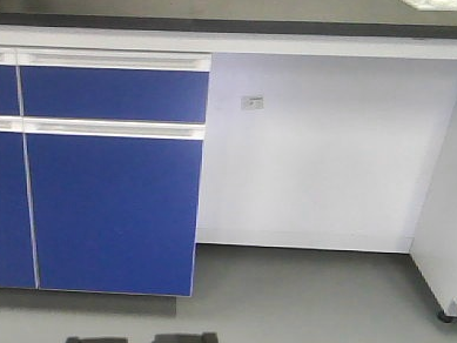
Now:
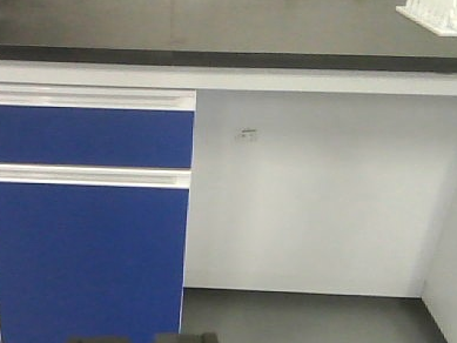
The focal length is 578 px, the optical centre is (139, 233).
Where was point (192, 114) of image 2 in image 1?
[207, 74]
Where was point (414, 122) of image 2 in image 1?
[402, 91]
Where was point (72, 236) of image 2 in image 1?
[102, 183]
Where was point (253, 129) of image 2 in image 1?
[259, 97]
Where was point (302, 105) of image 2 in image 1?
[303, 75]
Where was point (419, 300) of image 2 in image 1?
[408, 255]
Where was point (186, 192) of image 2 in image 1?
[200, 143]
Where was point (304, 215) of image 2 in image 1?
[305, 176]
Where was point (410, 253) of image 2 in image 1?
[399, 211]
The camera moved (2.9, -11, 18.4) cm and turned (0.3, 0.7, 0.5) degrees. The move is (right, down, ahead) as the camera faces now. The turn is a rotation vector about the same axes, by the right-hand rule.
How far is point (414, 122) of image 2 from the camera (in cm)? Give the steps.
Match in image 1: (402, 91)
Lens distortion: small
Corrected for the turn = (402, 91) rotated by (-0.3, -0.7, -0.5) degrees = (392, 93)
Disparity in y = 93 - 122 = -29 px
Pixels from centre = 93 - 233 = -140 px
Depth = (focal length * move down - pixels from centre * move ahead) / disparity = (578 * (-11) - (-140) * 18.4) / (-29) = (-6358 - (-2576)) / (-29) = -3782 / (-29) = 130.4 cm
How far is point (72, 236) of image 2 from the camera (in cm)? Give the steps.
Match in image 1: (102, 183)
Lens distortion: small
Corrected for the turn = (102, 183) rotated by (-0.3, -0.7, -0.5) degrees = (94, 186)
Disparity in y = 186 - 236 = -50 px
Pixels from centre = 186 - 233 = -47 px
Depth = (focal length * move down - pixels from centre * move ahead) / disparity = (578 * (-11) - (-47) * 18.4) / (-50) = (-6358 - (-864.8)) / (-50) = -5493.2 / (-50) = 109.9 cm
